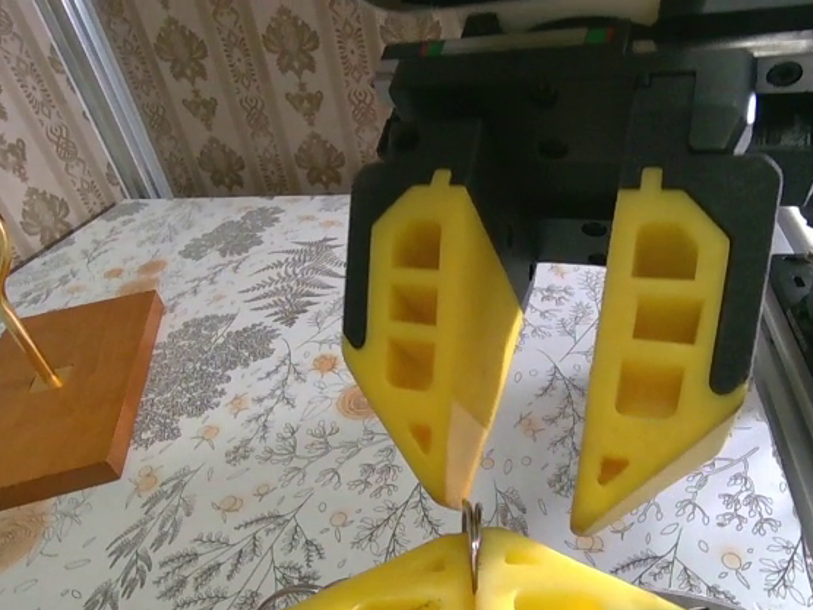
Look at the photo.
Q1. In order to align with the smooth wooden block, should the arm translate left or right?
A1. Left.

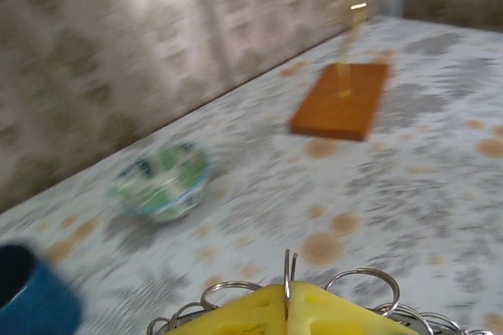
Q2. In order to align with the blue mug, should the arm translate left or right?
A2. Left.

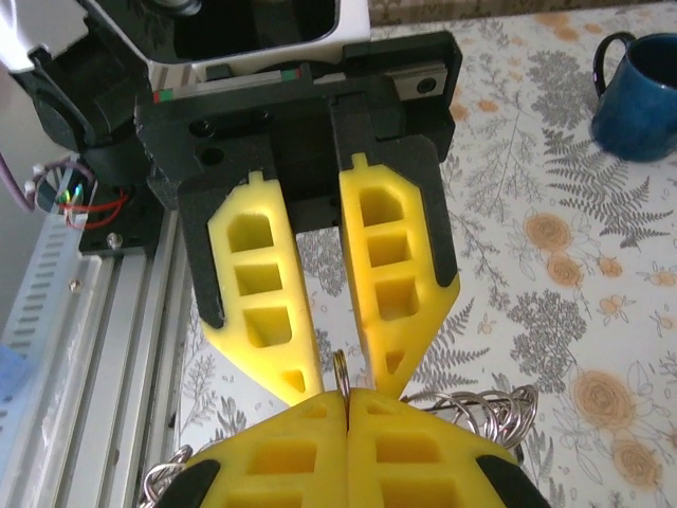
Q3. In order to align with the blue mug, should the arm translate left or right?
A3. Right.

